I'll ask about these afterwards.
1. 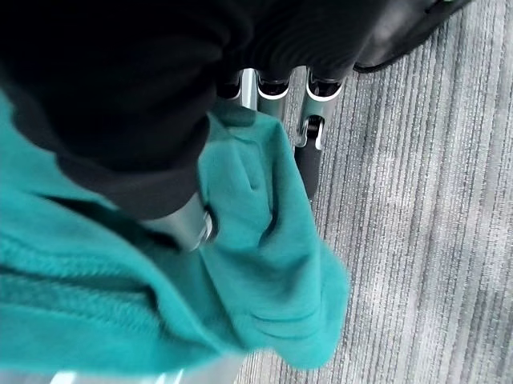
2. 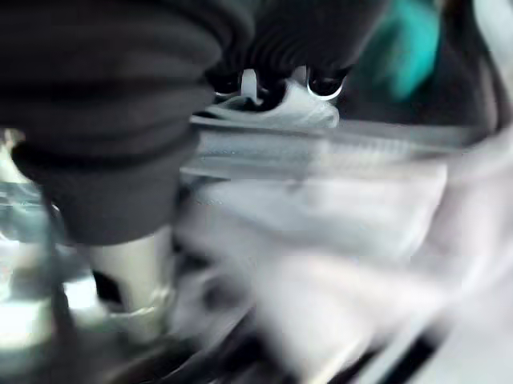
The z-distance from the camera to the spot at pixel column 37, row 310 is 98 mm.
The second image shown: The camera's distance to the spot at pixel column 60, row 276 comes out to 100 mm.
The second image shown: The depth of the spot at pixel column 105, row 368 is 109 mm.
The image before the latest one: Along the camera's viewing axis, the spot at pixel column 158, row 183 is 63 mm out.
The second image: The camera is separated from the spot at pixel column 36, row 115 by 40 mm.
